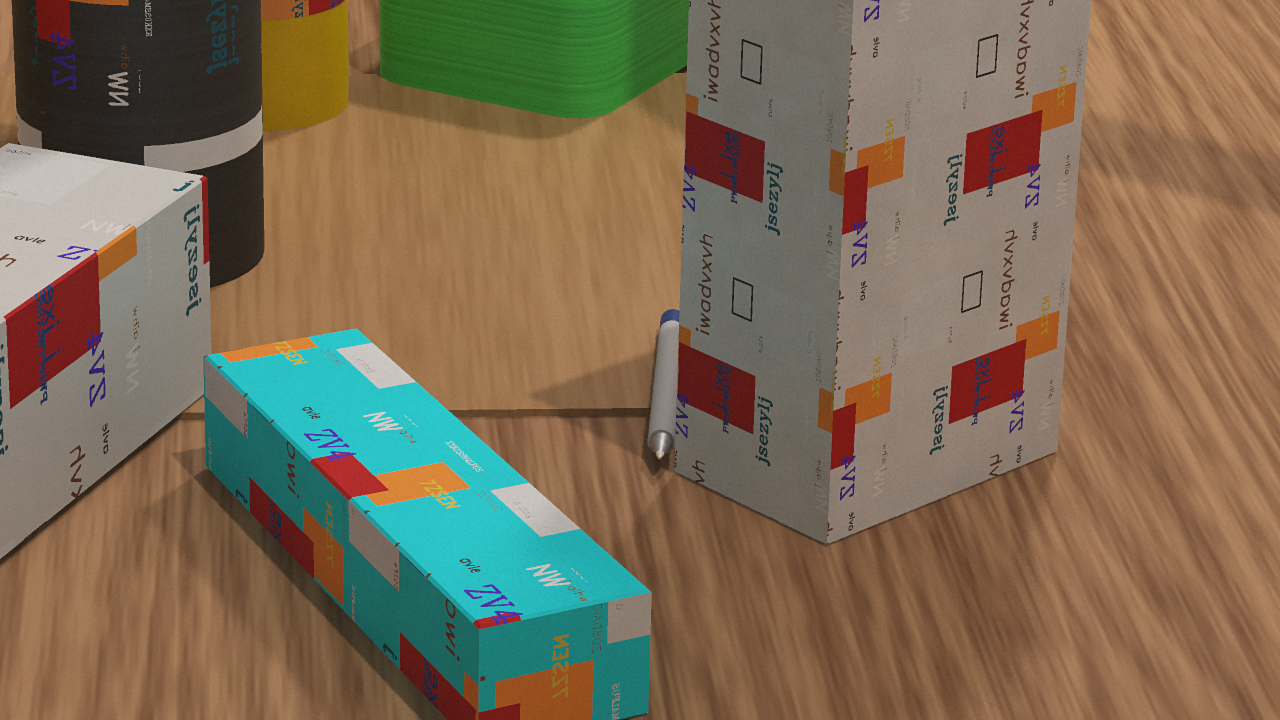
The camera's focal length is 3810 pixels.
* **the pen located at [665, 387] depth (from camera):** 1102 millimetres
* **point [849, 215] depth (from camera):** 995 millimetres
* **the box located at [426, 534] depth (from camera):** 954 millimetres
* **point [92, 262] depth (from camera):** 1028 millimetres
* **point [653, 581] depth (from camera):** 1011 millimetres
